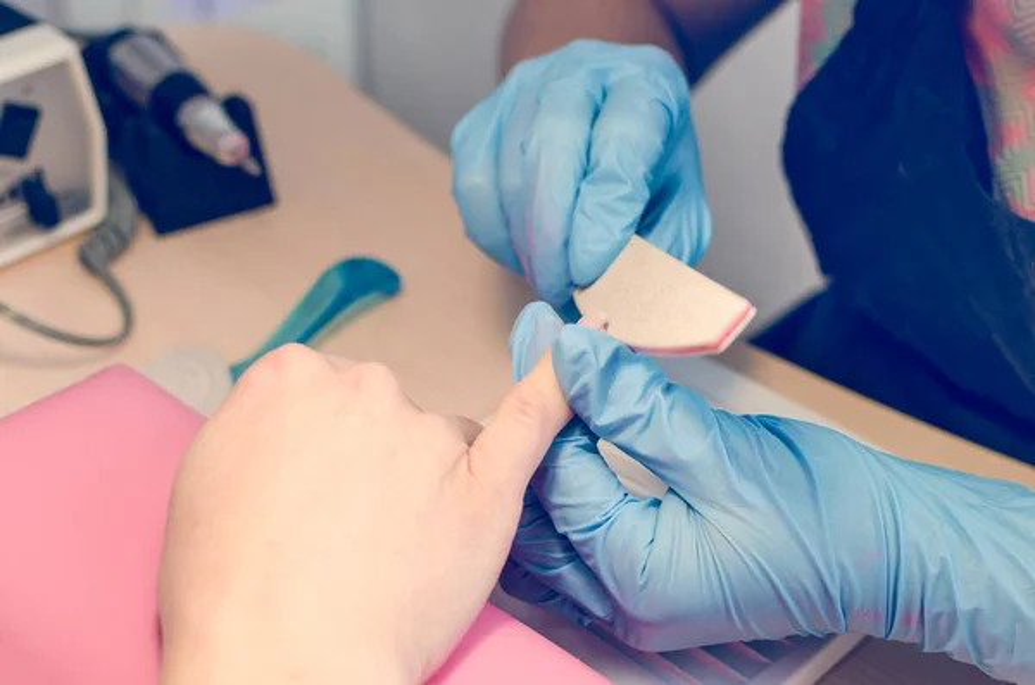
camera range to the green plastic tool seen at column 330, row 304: 68.4 cm
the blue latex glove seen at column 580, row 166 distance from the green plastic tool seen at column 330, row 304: 12.7 cm
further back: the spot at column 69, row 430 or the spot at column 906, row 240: the spot at column 906, row 240
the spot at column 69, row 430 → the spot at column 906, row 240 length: 35.2 cm
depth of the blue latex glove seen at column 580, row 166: 63.0 cm
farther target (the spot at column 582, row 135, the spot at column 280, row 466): the spot at column 582, row 135
